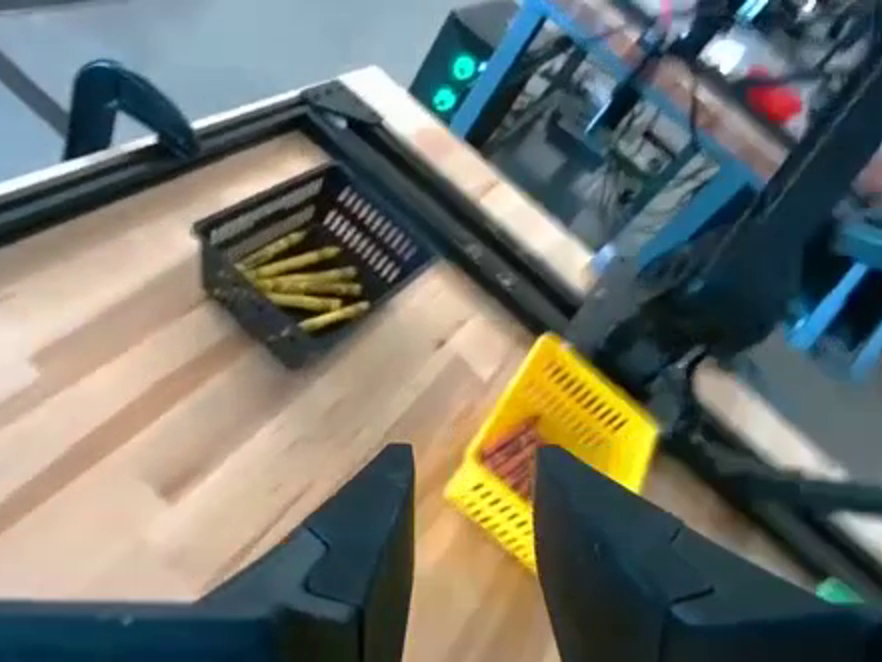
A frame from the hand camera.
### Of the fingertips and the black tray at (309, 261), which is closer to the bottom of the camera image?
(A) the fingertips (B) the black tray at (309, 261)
A

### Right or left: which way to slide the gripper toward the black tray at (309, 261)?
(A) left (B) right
A

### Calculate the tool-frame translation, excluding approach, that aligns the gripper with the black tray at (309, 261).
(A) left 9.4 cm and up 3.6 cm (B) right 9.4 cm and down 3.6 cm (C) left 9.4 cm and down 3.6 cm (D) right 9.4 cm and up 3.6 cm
C

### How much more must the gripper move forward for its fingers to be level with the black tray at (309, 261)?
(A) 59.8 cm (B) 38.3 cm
B

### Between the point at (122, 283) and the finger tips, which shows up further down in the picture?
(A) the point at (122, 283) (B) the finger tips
B

